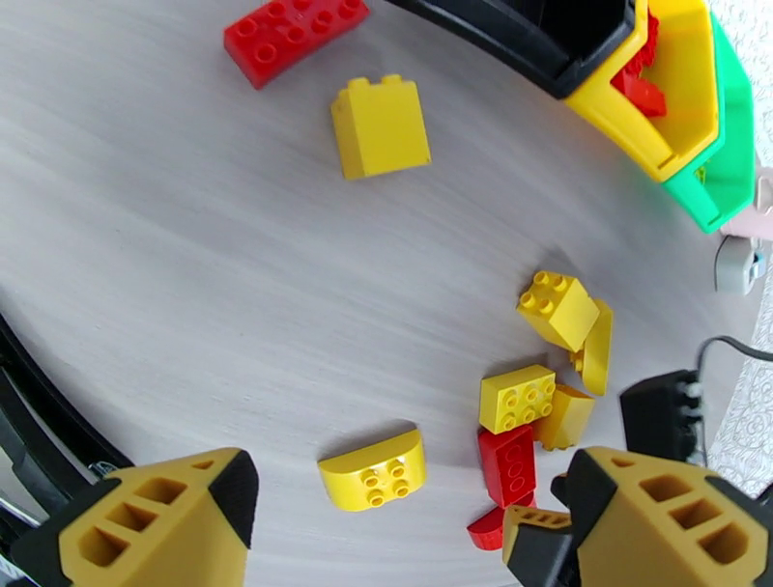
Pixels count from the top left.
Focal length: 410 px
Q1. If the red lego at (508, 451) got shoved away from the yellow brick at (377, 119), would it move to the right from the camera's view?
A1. yes

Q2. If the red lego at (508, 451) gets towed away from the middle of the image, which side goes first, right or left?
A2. right

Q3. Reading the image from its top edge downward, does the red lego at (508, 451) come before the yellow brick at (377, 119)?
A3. no

